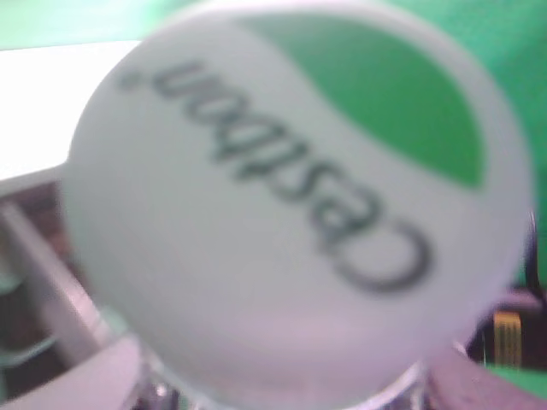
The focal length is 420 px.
Estimate the distance between the camera and the spot at pixel x=16, y=132. Measure in cm.
Answer: 36.4 centimetres
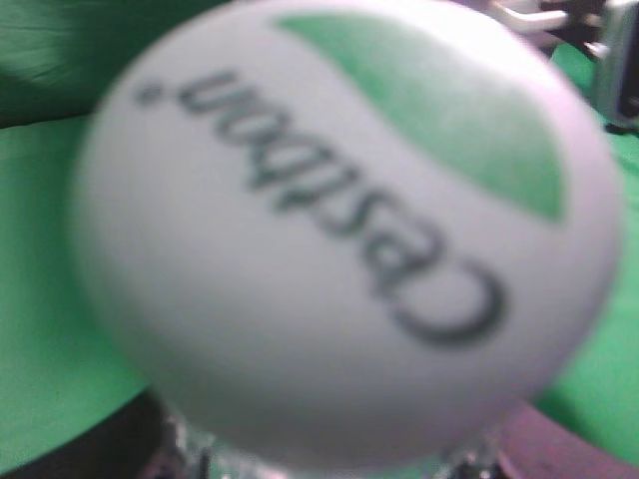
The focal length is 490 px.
Estimate the distance between the camera and the spot at pixel x=74, y=155. Measure in cm.
Answer: 59.0 centimetres
